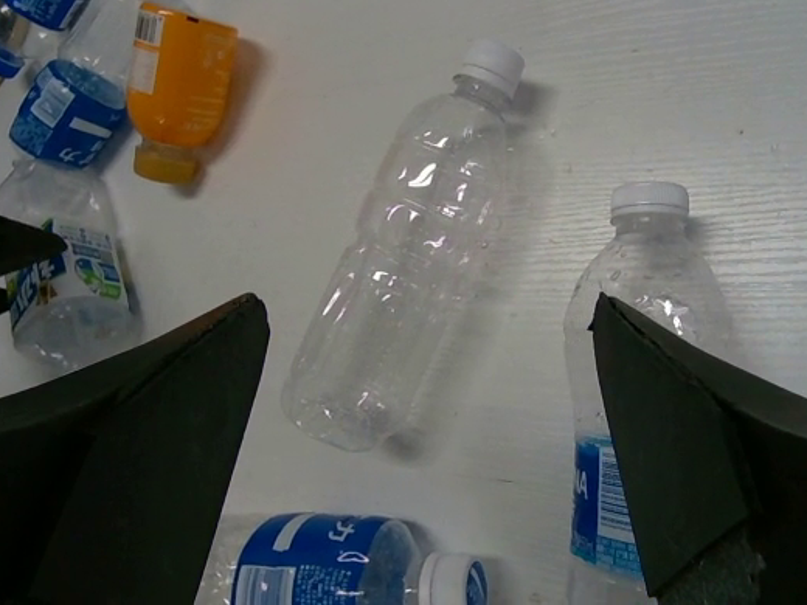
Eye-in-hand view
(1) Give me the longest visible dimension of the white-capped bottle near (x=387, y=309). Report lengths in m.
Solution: Around 0.21 meters
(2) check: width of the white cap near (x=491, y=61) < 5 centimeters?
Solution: Yes
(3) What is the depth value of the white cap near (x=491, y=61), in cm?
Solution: Around 30 centimeters
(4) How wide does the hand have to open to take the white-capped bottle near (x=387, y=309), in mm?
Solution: Around 68 millimeters
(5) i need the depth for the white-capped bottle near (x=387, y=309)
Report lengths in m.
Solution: Around 0.29 meters
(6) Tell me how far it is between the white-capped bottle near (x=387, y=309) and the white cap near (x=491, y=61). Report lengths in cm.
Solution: Around 13 centimeters
